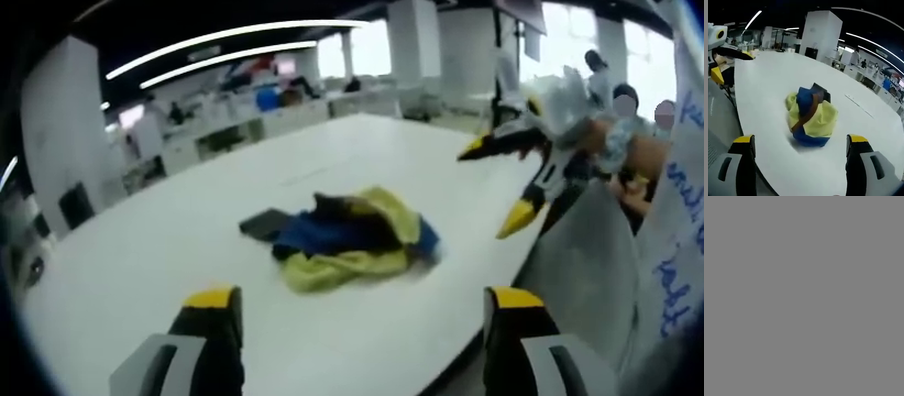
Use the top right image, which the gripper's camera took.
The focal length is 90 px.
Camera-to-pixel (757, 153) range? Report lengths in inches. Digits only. 6.5
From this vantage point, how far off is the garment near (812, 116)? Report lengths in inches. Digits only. 9.7
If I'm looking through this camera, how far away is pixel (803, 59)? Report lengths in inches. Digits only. 45.7
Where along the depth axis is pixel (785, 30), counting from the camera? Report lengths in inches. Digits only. 187.7
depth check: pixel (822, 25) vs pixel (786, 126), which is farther pixel (822, 25)
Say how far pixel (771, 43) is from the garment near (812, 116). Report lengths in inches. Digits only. 267.9
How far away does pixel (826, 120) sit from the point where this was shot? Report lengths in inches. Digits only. 9.9
